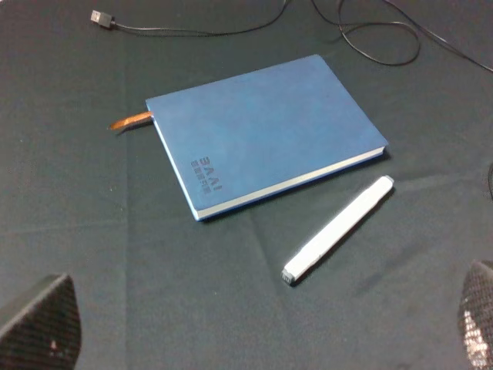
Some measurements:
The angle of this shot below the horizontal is 54 degrees.
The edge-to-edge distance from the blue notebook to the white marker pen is 21 millimetres.
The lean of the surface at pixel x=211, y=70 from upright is 90 degrees.
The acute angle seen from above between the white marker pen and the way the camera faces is 42 degrees.
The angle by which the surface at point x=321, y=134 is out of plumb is 89 degrees.
